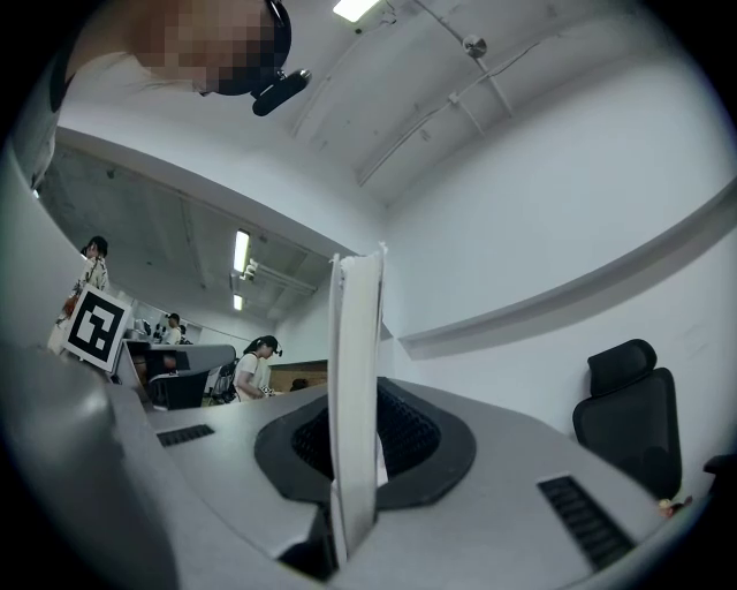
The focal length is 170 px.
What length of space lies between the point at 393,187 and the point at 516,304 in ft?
5.840

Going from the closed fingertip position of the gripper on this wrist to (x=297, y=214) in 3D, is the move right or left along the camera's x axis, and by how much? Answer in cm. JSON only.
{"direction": "left", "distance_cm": 52.5}

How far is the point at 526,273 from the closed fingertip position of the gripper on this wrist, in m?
0.949

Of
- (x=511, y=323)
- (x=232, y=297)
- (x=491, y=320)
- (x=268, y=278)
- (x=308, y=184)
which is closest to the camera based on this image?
(x=511, y=323)

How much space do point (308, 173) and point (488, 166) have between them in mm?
1547

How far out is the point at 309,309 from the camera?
3.356m

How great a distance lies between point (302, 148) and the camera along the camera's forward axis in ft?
4.851

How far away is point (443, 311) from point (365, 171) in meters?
1.793

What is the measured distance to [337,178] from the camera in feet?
5.444

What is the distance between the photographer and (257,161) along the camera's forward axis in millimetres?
1079

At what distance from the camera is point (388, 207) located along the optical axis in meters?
2.045

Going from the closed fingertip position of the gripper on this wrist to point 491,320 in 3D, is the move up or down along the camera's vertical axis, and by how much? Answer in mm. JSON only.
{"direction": "down", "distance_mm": 110}

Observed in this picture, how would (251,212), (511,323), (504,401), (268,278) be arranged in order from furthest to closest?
(268,278), (251,212), (511,323), (504,401)

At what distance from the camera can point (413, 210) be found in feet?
5.248

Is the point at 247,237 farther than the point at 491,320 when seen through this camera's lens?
Yes

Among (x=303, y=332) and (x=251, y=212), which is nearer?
(x=251, y=212)

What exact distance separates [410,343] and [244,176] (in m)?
1.771

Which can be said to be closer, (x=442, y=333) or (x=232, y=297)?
(x=442, y=333)

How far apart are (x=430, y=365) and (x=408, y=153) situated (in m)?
1.952

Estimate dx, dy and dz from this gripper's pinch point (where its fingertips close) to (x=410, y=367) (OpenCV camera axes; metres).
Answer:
(0.305, 0.491, 1.083)

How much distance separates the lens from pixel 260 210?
104.8cm

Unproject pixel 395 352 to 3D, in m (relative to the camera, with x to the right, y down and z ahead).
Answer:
(0.180, 0.414, 1.160)

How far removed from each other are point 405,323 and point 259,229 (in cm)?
249.7

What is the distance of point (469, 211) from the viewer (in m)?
1.053

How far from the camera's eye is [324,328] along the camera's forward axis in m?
2.426

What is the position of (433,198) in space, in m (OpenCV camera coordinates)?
(0.579, -0.847, 1.412)

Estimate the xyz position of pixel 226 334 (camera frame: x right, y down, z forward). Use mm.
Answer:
(-4807, 1427, 4783)
